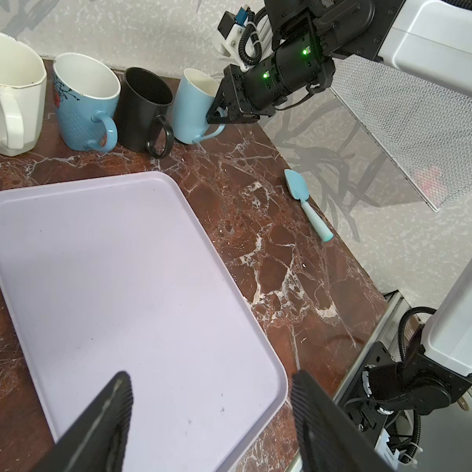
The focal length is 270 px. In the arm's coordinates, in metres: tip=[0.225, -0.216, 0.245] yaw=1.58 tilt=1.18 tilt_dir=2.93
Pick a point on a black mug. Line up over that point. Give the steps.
Black mug: at (142, 110)
Going straight down, the gripper lands at: (95, 431)
Offset right in the picture ≈ -0.039 m (measured in the arm's xy plane; from this camera angle, the point appears right of the landing spot)
Offset up in the picture ≈ 0.375 m
Picture right, in the arm's axes = (cos(yaw), sin(yaw)) = (cos(1.58), sin(1.58)) = (-0.009, 1.000)
Picture up, in the arm's axes = (-sin(yaw), cos(yaw)) = (-1.000, -0.009)
Move = offset right * picture right + offset up * picture up = -0.039 * (-0.009, 1.000) + 0.375 * (-1.000, -0.009) = (-0.375, -0.042) m
Goal = tip + move = (0.225, -0.216) + (-0.375, -0.042) = (-0.150, -0.258) m
Distance to move = sqrt((-0.375)^2 + (-0.042)^2) = 0.377 m
Already lined up (within 0.02 m)? 0.377 >= 0.02, so no
